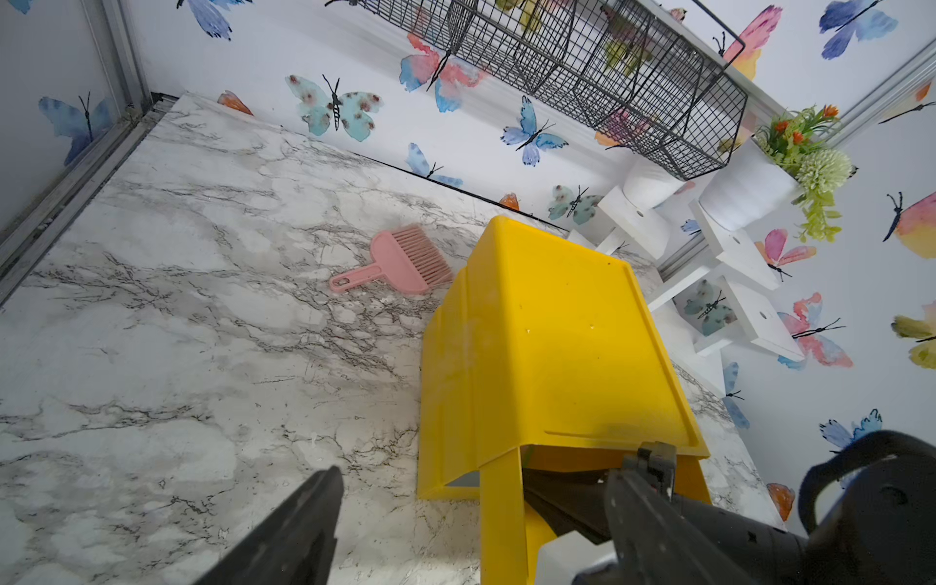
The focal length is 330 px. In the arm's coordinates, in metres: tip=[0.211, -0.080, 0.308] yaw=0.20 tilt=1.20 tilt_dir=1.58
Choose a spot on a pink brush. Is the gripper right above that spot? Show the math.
Pink brush: pixel (400, 262)
Where the gripper would land: (331, 553)
Error right in the picture ≈ 0.012 m
Error up in the picture ≈ 0.343 m
Picture right, in the arm's axes = (cos(yaw), sin(yaw)) = (cos(0.20), sin(0.20)) = (0.980, 0.199)
Picture up, in the arm's axes = (-sin(yaw), cos(yaw)) = (-0.199, 0.980)
Move = error right × picture right + error up × picture up = 0.012 × (0.980, 0.199) + 0.343 × (-0.199, 0.980) = (-0.056, 0.339) m
Goal = tip + move = (0.211, -0.080) + (-0.056, 0.339) = (0.155, 0.259) m
Distance to move = √((-0.056)² + 0.339²) = 0.344 m
Lined up (within 0.02 m)? 0.344 ≥ 0.02, so no
